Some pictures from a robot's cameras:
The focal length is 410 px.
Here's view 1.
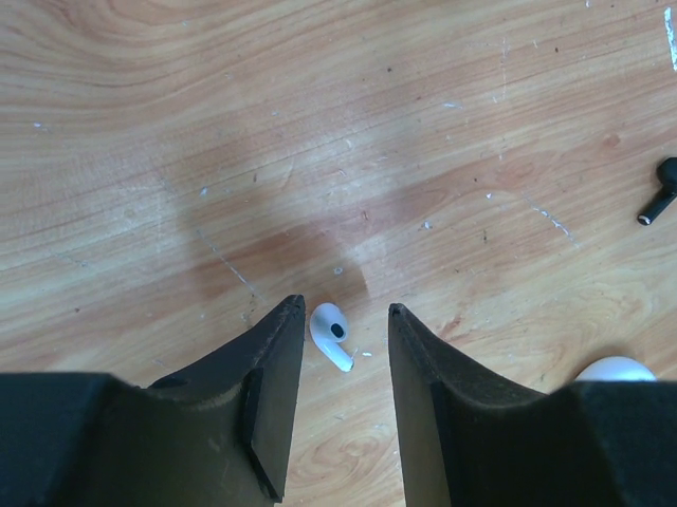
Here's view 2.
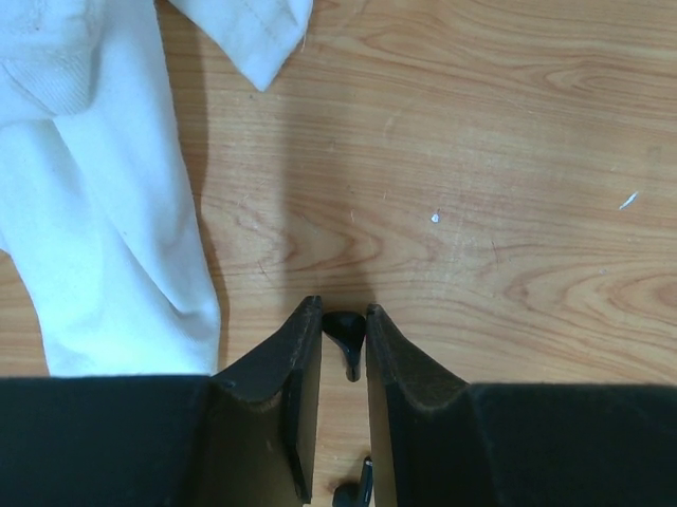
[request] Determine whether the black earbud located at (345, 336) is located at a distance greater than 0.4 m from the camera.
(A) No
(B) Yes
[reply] A
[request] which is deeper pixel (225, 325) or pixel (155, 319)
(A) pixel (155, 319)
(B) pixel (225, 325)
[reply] B
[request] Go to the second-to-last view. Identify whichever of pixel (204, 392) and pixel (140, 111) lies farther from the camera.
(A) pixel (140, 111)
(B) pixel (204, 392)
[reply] A
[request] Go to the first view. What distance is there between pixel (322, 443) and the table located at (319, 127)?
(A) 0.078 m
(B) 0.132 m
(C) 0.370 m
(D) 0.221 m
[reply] B
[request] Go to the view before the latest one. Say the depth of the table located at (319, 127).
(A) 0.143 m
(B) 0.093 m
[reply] A
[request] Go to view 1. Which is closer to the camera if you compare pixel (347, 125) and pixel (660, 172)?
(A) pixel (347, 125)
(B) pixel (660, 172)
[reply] A
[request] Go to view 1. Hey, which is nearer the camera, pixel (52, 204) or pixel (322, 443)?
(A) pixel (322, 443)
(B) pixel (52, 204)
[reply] B
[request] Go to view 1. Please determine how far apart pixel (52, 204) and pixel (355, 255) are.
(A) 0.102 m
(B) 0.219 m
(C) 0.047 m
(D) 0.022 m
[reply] A
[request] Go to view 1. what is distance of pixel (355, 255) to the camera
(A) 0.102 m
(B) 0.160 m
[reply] B
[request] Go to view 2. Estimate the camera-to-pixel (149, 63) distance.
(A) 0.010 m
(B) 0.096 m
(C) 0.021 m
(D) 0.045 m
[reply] B
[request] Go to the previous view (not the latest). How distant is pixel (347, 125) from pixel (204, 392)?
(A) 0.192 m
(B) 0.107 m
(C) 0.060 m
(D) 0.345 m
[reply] B
